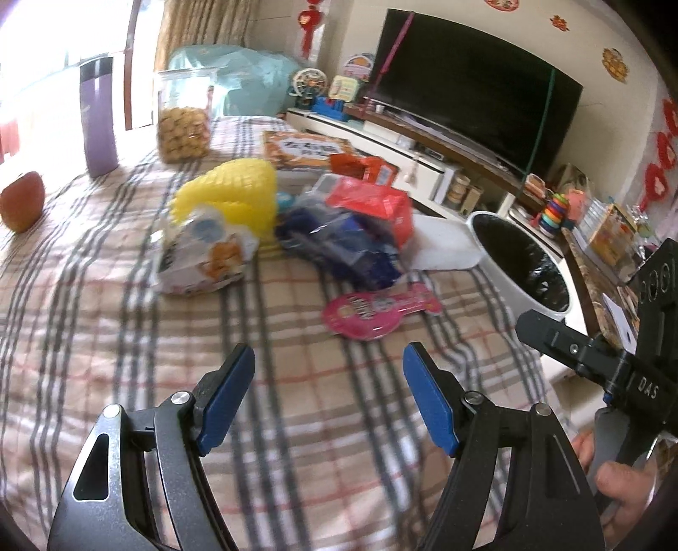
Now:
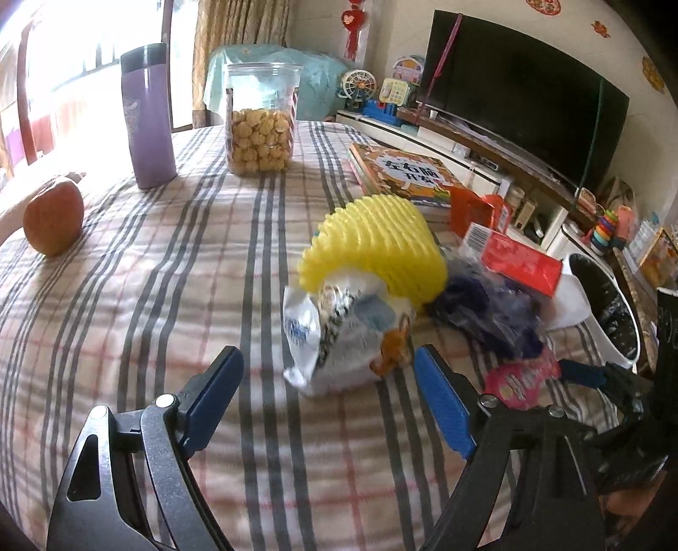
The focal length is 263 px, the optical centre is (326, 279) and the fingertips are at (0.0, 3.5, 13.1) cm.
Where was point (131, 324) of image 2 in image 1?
[67, 262]
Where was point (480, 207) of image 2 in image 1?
[358, 168]
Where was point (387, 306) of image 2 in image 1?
[218, 228]
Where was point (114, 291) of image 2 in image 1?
[60, 245]
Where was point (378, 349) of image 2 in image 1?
[206, 255]
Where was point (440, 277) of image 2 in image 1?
[268, 207]
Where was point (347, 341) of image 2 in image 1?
[183, 249]
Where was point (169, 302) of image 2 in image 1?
[94, 248]
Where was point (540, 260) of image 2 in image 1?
[384, 192]
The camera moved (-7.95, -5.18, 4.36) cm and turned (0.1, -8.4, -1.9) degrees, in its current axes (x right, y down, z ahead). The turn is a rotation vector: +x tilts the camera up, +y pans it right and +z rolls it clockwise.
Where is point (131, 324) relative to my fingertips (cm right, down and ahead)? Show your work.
Match in image 1: (67, 262)
Lens distortion: too large to triangulate
Depth ≈ 13.8 cm
Right of the camera ≈ -13.1 cm
Down from the camera ≈ 3.0 cm
From the fingertips = (right, down, depth) − fingertips = (-13.1, 3.0, 13.8) − (0.0, 3.5, 13.1) = (-13.1, -0.5, 0.7) cm
Between the fingers? no
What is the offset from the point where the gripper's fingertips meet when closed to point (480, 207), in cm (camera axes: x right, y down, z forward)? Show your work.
Match in image 1: (358, 168)
Lens distortion: too large to triangulate
Depth ≈ 23.2 cm
Right of the camera ≈ 16.1 cm
Down from the camera ≈ -7.5 cm
From the fingertips = (right, down, depth) − fingertips = (16.1, -7.5, 23.2) − (0.0, 3.5, 13.1) = (16.1, -11.0, 10.1) cm
Between the fingers? no
